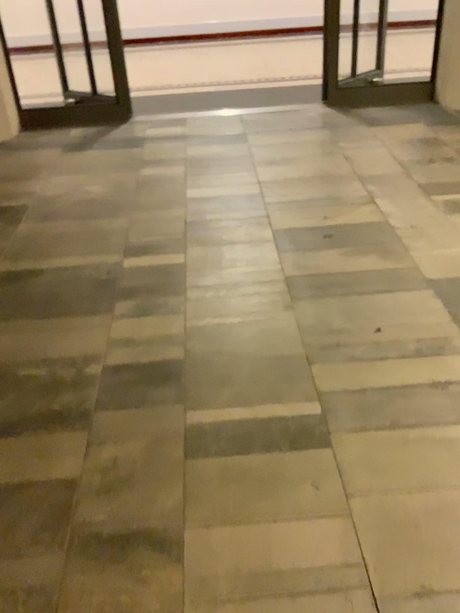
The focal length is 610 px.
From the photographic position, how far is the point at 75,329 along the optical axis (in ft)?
8.13

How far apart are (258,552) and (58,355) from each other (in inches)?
45.5

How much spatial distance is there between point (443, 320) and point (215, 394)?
971 mm

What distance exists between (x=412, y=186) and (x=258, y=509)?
8.26 ft

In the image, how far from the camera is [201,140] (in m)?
4.55

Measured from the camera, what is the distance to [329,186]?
11.9 ft

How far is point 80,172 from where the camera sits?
407 centimetres

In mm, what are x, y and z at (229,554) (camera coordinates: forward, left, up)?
(1543, 1, -633)

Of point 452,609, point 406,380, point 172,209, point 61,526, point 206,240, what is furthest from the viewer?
point 172,209

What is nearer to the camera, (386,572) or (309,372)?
(386,572)

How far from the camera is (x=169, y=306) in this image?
8.46 ft

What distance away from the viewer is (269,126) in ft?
15.9

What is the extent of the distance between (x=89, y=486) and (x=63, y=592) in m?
0.34

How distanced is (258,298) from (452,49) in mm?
3365

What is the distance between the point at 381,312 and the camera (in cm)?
246

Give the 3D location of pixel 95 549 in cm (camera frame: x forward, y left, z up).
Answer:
(158, 35, -63)

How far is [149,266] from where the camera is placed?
2891 millimetres

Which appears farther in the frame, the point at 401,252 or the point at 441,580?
the point at 401,252

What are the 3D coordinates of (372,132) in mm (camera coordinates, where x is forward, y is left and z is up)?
(4595, -1067, 1304)

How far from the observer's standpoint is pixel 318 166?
3939mm

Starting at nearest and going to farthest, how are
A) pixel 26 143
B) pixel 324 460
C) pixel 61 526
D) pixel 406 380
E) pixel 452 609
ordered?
pixel 452 609, pixel 61 526, pixel 324 460, pixel 406 380, pixel 26 143

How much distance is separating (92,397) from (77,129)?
3328mm

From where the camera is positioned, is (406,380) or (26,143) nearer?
(406,380)
